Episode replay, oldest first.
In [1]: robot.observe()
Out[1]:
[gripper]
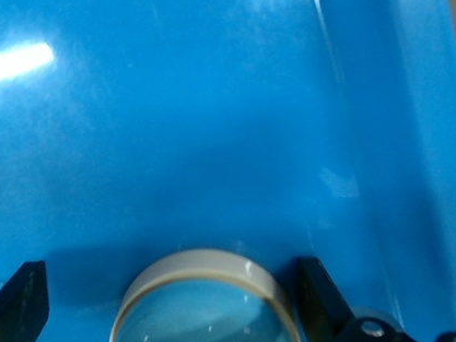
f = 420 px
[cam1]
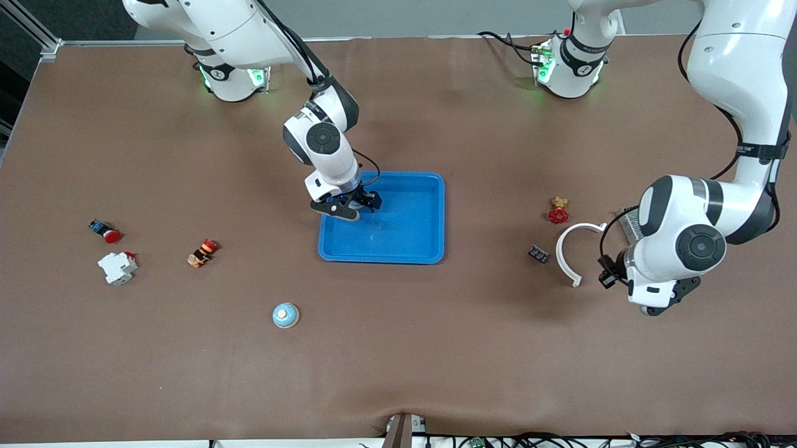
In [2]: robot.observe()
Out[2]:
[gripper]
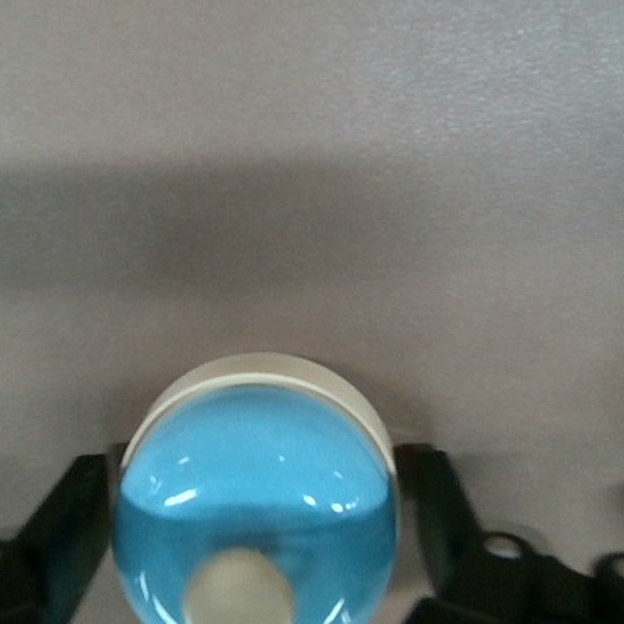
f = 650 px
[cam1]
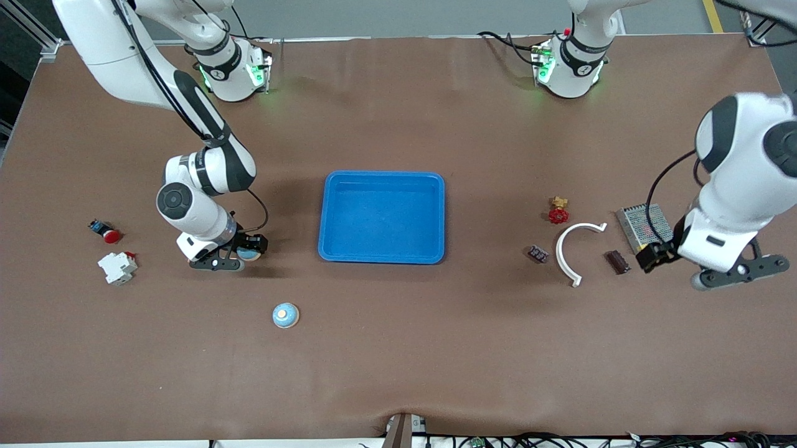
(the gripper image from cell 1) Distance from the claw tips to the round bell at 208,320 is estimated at 4.4 cm.
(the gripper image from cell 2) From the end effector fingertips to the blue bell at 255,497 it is 4.9 cm.
